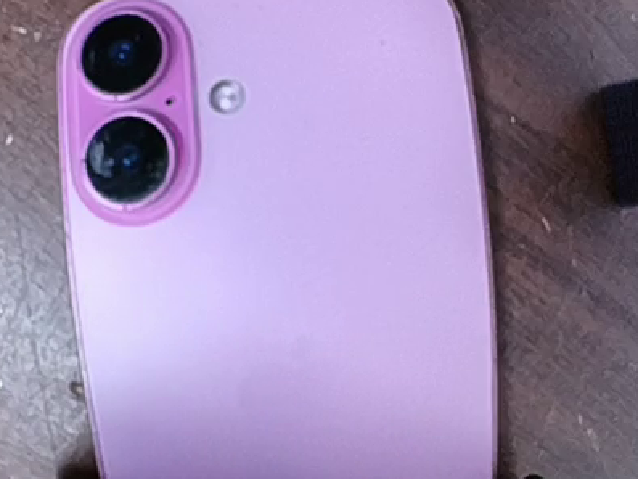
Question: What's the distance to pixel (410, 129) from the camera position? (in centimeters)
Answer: Roughly 9 cm

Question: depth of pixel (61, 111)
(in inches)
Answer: Roughly 4 in

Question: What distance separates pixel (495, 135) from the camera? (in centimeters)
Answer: Roughly 10 cm

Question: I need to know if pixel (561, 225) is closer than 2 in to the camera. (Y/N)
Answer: N

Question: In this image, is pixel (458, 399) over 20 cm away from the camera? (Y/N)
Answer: N

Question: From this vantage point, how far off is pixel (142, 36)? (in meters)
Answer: Roughly 0.09 m

